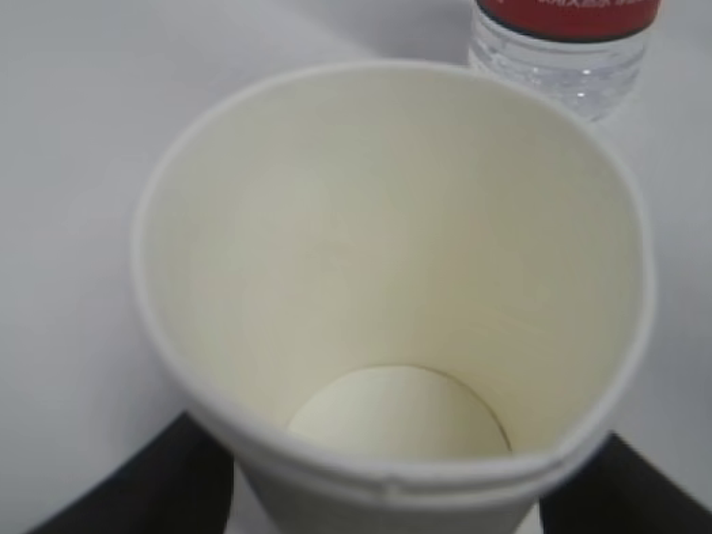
Farther one, the cup at (396, 262) or the surface at (583, 458)? The cup at (396, 262), it's more distant.
The surface at (453, 302) — depth? Estimated at 14.3 cm.
Going by depth from the camera, is the surface at (76, 257) the nearer one relative to the surface at (594, 356)? no
